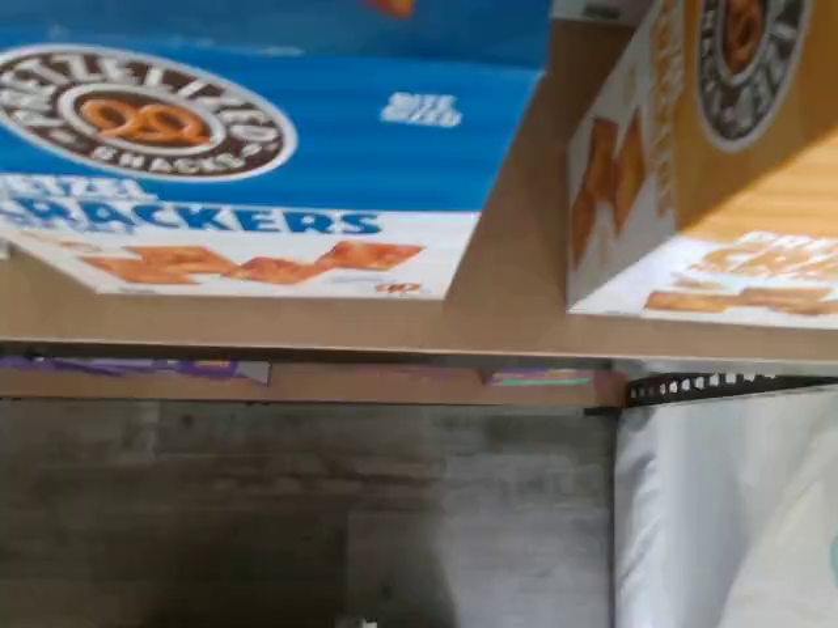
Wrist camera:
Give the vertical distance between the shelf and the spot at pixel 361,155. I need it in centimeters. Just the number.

16.7

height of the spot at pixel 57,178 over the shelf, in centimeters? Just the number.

14.4

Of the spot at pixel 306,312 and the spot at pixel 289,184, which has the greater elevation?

spot at pixel 289,184

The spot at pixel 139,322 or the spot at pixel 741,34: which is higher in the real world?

spot at pixel 741,34

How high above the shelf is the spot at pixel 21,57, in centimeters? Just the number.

19.8

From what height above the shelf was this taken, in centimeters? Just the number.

32.2

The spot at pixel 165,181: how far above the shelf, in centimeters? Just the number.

14.5

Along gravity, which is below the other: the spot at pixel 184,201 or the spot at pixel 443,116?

spot at pixel 184,201

